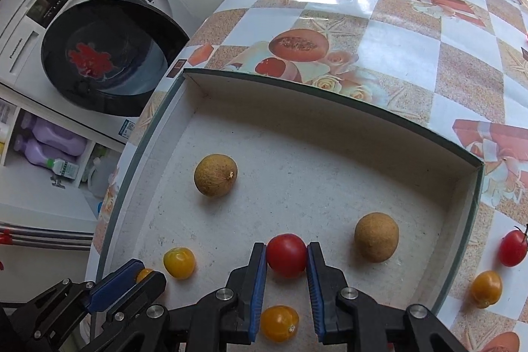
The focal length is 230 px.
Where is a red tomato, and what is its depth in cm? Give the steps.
Pixel: (285, 250)
Opposite edges: (286, 233), (286, 277)
Size in pixels = 277 - 233 = 44 px
Real size: about 2.3 cm
Depth = focal length * real size / size in pixels = 230 * 2.3 / 44 = 12.0 cm
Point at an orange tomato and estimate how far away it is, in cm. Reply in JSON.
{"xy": [279, 322], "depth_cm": 10.9}
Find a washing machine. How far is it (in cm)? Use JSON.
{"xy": [118, 47], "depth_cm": 46.9}
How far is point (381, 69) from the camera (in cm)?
14.4
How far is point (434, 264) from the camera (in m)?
0.102
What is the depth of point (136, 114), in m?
0.642
